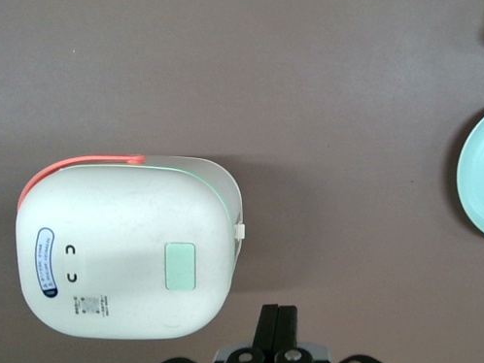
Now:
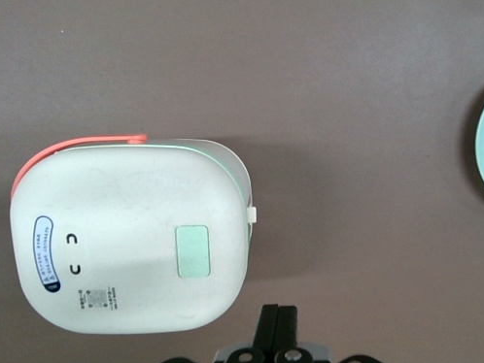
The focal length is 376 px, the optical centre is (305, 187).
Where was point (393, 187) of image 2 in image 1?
[377, 210]
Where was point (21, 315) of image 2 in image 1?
[20, 314]
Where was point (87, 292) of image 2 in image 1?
[82, 299]
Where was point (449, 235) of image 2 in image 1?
[430, 257]
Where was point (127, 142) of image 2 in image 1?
[126, 162]
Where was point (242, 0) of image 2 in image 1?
[242, 29]
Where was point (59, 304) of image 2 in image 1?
[56, 308]
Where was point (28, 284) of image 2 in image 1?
[28, 289]
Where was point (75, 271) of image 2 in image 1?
[72, 279]
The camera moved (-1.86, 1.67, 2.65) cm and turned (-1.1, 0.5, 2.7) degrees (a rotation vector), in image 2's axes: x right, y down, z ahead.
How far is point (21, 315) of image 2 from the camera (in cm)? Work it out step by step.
In image 1: (20, 314)
Lens distortion: small
Corrected for the turn = (20, 314) rotated by (1.1, -0.5, -2.7) degrees = (23, 320)
Parallax in y = 320 - 315 = 5 px, too small to triangulate
Depth: about 49.2 cm
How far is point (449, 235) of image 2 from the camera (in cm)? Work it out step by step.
In image 1: (430, 257)
Lens distortion: small
Corrected for the turn = (430, 257) rotated by (1.1, -0.5, -2.7) degrees = (429, 244)
Parallax in x = 429 - 449 = -20 px
Pixels from centre = 429 - 305 = 124 px
Depth = (focal length * move right - pixels from centre * move ahead) / parallax = (376 * (-1.86) - 124 * 2.65) / (-20) = (-699.36 - 328.6) / (-20) = -1027.96 / (-20) = 51.4 cm
